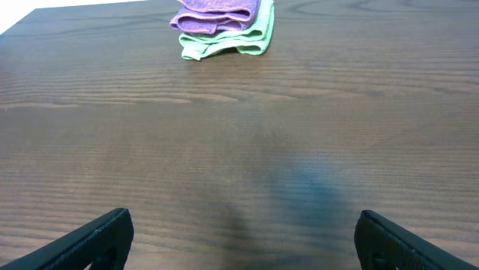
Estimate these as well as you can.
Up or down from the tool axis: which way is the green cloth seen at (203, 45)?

In the gripper's frame, pointing straight at the green cloth seen at (203, 45) requires the gripper to move up.

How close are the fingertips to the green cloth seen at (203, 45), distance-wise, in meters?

The green cloth seen at (203, 45) is located 0.32 m from the end effector's fingertips.

